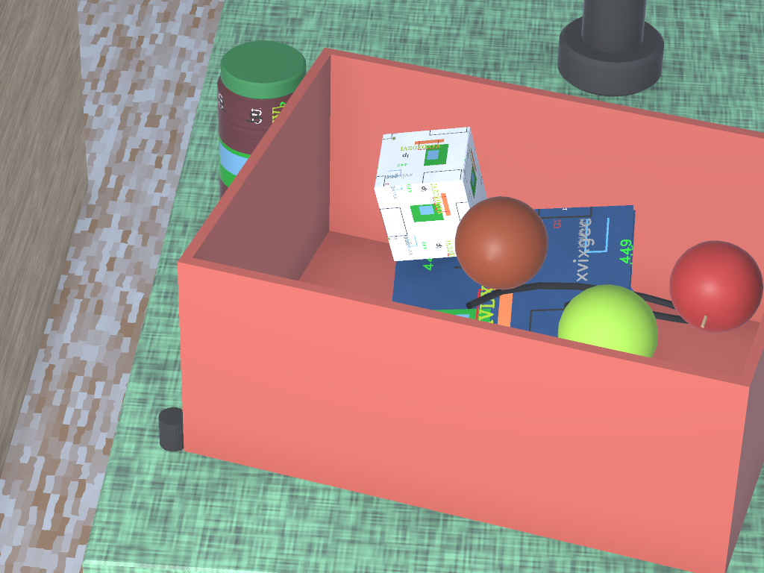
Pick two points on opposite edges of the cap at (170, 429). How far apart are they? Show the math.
Actual size: about 3.1 cm
Edge pixels: (170, 407), (171, 450)
Size in pixels = sqrt((171 - 170)^2 + (450 - 407)^2) = 43 px
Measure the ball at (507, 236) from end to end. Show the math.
Actual size: about 6.5 cm
Edge pixels: (468, 276), (533, 210)
Size in pixels = sqrt((533 - 468)^2 + (276 - 210)^2) = 93 px
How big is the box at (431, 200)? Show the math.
Actual size: about 9.6 cm
Edge pixels: (425, 130), (436, 257)
Size in pixels = sqrt((436 - 425)^2 + (257 - 130)^2) = 127 px
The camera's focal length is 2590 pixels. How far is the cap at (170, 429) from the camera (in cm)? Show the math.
Distance = focal length * actual size / size in pixels = 2590 * 3.1 / 43 = 186.7 cm
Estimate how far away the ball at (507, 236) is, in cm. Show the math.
Distance = focal length * actual size / size in pixels = 2590 * 6.5 / 93 = 181.0 cm
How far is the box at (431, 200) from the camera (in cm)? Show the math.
Distance = focal length * actual size / size in pixels = 2590 * 9.6 / 127 = 195.8 cm
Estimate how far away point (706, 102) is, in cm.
227.1
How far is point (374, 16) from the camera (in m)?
2.38
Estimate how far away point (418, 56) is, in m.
2.32
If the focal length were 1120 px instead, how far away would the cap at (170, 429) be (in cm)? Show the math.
Distance = focal length * actual size / size in pixels = 1120 * 3.1 / 43 = 80.7 cm
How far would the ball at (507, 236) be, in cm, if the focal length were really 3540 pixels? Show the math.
Distance = focal length * actual size / size in pixels = 3540 * 6.5 / 93 = 247.4 cm
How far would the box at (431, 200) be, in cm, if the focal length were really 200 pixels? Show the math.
Distance = focal length * actual size / size in pixels = 200 * 9.6 / 127 = 15.1 cm
